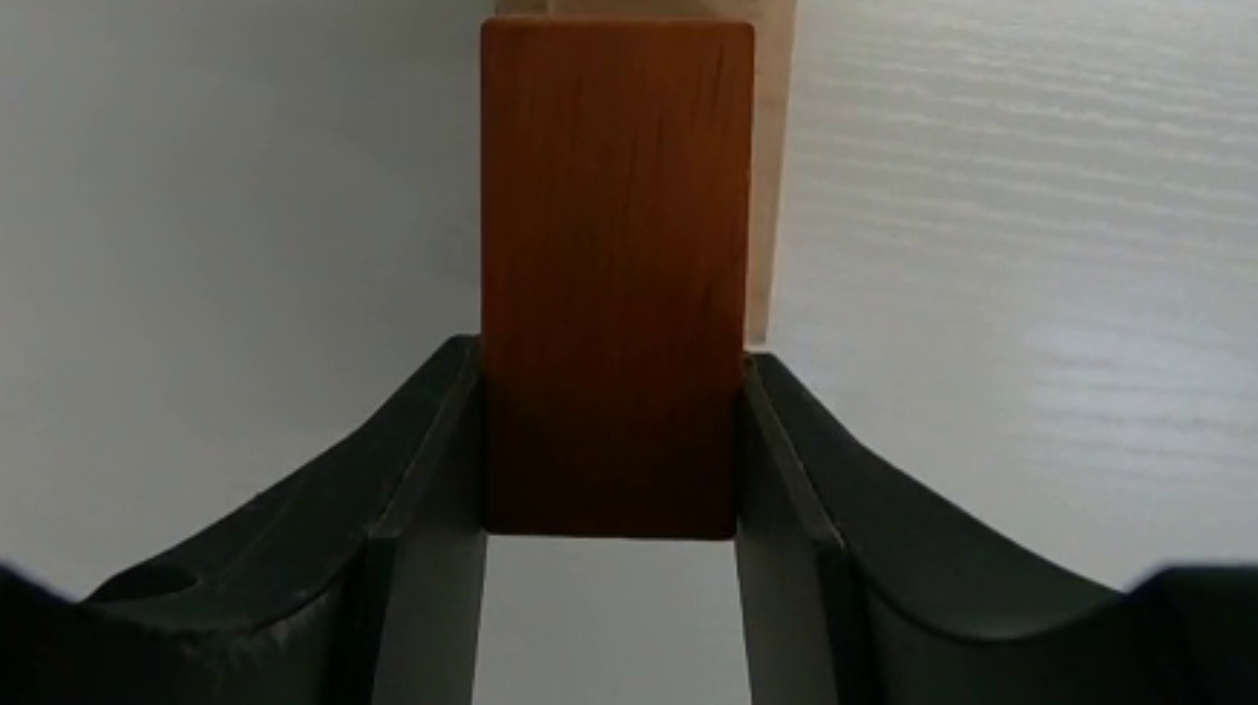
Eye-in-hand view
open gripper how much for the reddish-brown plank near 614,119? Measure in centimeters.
2.9

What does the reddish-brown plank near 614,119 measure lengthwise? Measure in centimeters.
5.9

